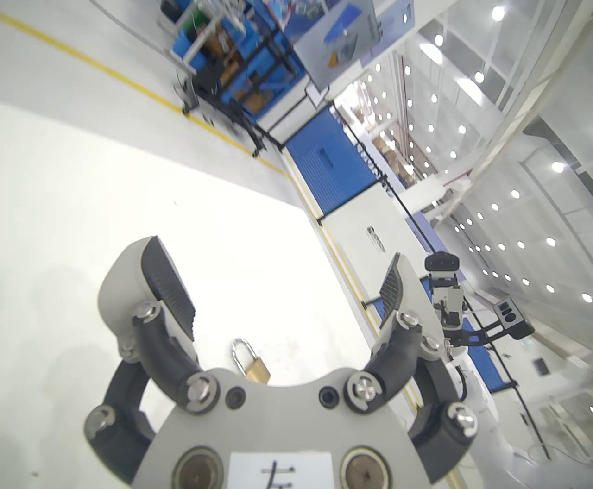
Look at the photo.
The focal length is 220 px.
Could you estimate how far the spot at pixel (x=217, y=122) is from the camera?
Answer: about 2.44 metres
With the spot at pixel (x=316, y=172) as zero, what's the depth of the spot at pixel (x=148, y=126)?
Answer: about -2.16 metres
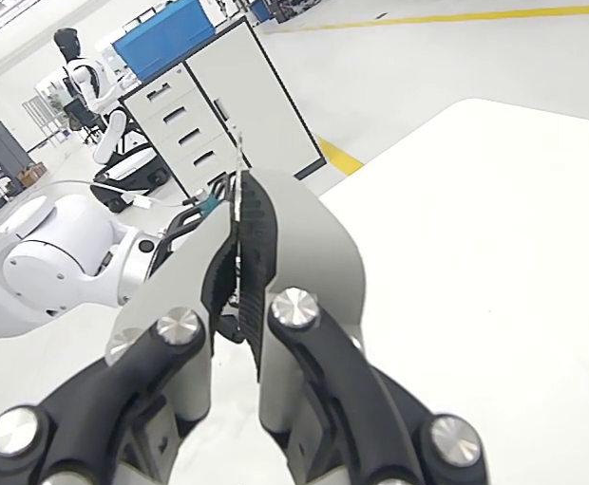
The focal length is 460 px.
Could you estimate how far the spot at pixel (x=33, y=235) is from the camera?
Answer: about 0.43 metres
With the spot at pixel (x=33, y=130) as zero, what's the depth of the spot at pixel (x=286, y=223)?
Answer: about -6.29 metres
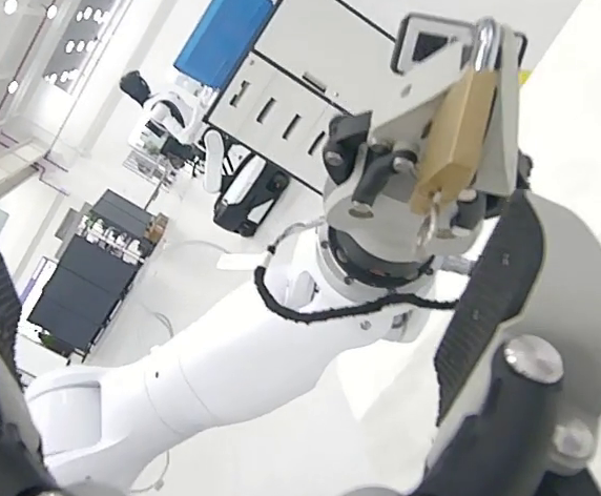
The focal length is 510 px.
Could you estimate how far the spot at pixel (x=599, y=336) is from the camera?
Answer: about 0.10 metres
